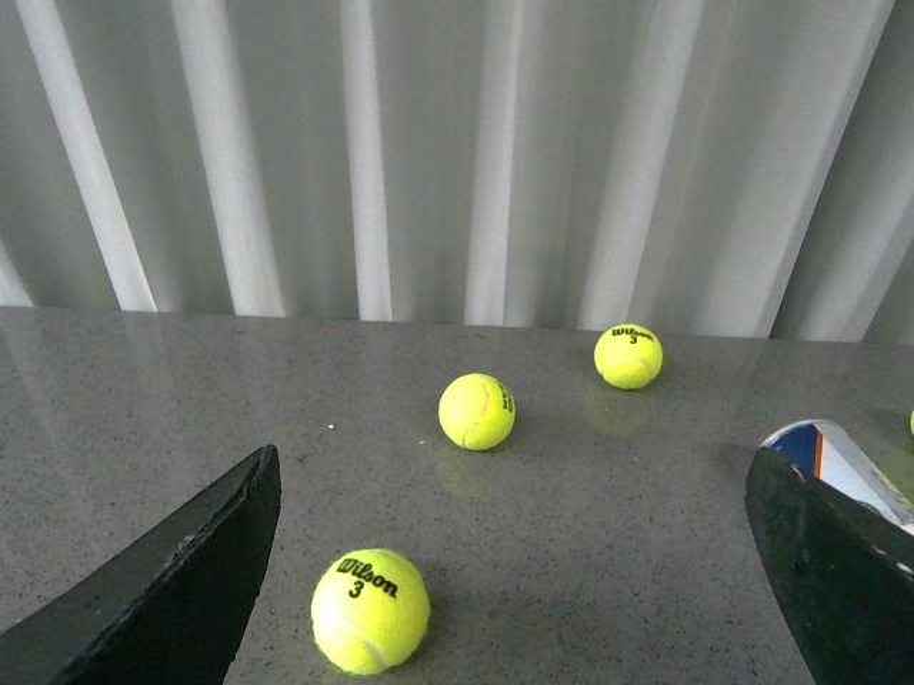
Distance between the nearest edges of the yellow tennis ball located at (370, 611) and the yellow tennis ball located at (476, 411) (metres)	0.155
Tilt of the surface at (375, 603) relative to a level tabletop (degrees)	34
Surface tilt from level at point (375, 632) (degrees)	55
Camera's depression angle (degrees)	30
